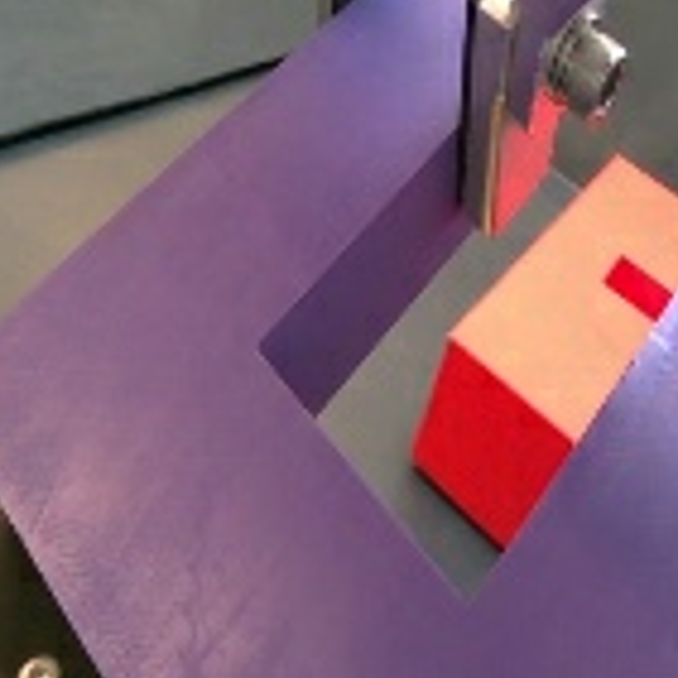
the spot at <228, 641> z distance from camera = 91 mm
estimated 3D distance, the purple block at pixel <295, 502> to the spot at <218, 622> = 14 mm
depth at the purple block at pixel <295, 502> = 98 mm
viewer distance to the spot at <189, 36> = 454 mm
